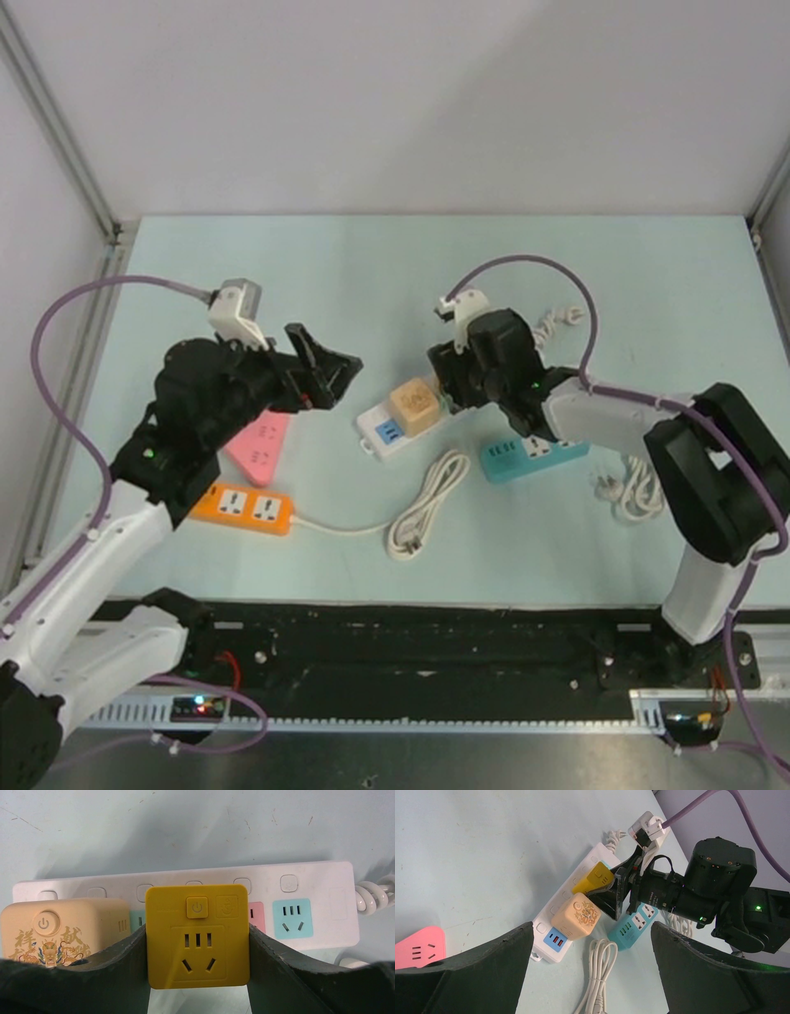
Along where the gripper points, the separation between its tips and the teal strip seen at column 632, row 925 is 170 mm.
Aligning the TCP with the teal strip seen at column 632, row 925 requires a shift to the right.
